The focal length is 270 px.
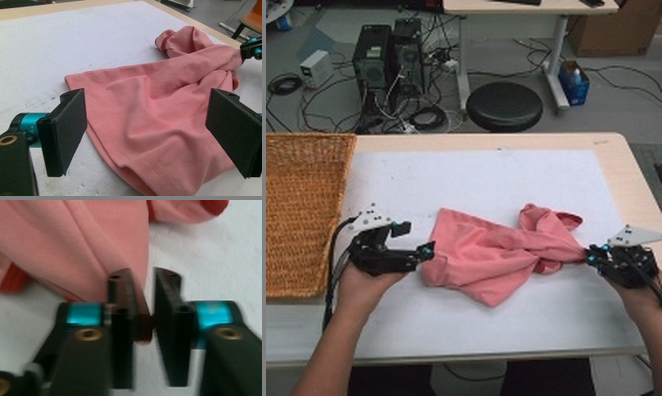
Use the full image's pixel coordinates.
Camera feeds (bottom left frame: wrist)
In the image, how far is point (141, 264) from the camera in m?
0.125

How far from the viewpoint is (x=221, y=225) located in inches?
7.23

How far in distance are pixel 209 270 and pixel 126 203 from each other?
66mm

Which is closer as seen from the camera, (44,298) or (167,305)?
(167,305)

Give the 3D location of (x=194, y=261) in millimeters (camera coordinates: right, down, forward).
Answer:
(38, -21, 165)

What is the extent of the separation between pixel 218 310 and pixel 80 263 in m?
0.057

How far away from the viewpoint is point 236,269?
168 mm

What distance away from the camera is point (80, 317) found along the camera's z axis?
0.080 m

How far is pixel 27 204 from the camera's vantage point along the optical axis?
0.104m

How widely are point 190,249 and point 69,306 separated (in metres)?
0.107

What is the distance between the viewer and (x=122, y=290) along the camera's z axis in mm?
90

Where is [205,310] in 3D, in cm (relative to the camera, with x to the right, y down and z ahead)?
(2.2, 0.4, 8.3)

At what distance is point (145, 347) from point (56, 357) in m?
0.071

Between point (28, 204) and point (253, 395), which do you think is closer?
point (253, 395)

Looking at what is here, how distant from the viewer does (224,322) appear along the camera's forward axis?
0.080 metres

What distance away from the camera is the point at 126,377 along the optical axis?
0.082 m

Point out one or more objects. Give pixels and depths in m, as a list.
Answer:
- cloth (38,212): 0.103 m

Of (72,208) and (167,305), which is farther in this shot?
(72,208)
